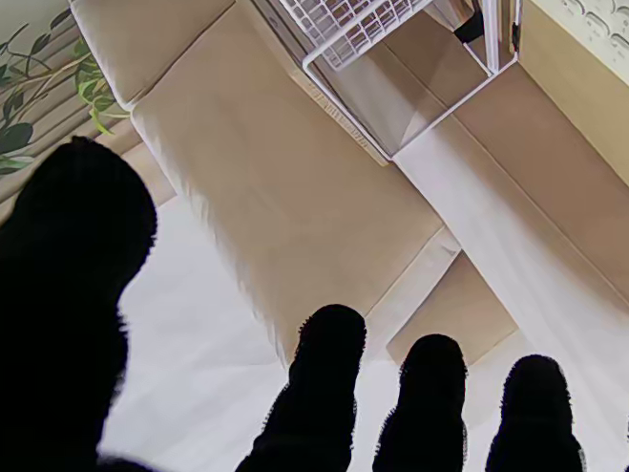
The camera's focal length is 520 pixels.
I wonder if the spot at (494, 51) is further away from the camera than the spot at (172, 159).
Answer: No.
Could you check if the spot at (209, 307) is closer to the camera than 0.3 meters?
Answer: No.
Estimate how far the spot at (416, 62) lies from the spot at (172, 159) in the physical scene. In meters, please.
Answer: ~0.293 meters.
